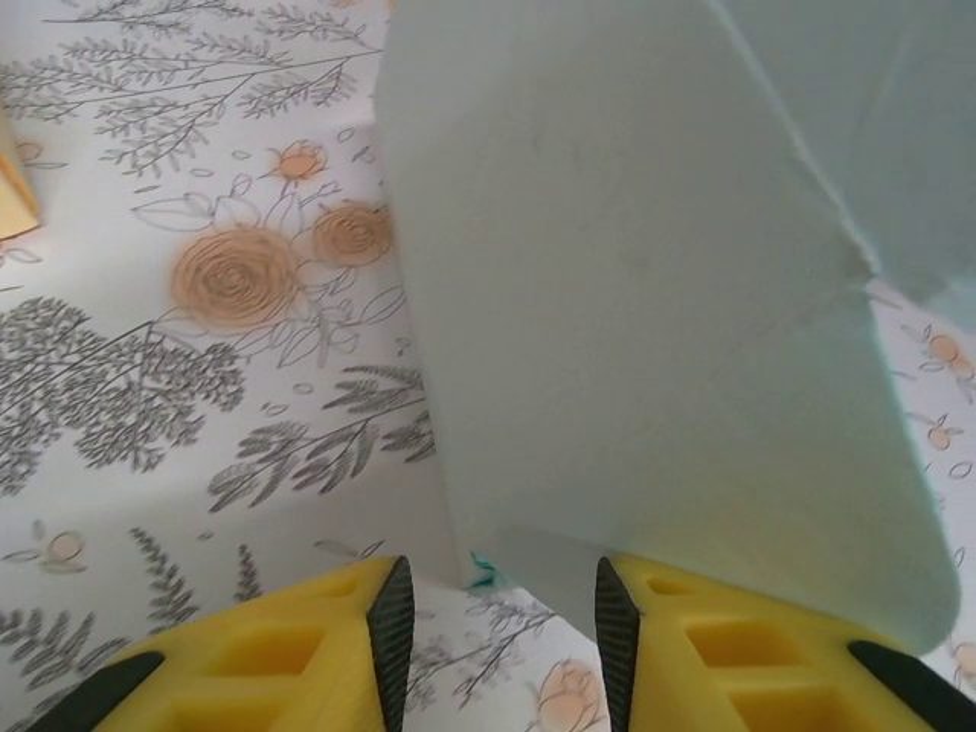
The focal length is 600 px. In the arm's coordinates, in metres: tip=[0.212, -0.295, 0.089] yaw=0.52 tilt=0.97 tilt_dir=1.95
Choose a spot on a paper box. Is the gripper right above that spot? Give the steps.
Paper box: at (659, 441)
Going straight down, the gripper lands at: (448, 629)
Error right in the picture ≈ 0.017 m
Error up in the picture ≈ 0.015 m
Picture right, in the arm's axes = (cos(yaw), sin(yaw)) = (cos(0.52), sin(0.52)) = (0.868, 0.497)
Picture up, in the arm's axes = (-sin(yaw), cos(yaw)) = (-0.497, 0.868)
Move = error right × picture right + error up × picture up = 0.017 × (0.868, 0.497) + 0.015 × (-0.497, 0.868) = (0.007, 0.021) m
New position = tip + move = (0.212, -0.295) + (0.007, 0.021) = (0.219, -0.274) m
Length of the move = √(0.007² + 0.021²) = 0.022 m
Lined up (within 0.02 m)? 0.022 ≥ 0.02, so no
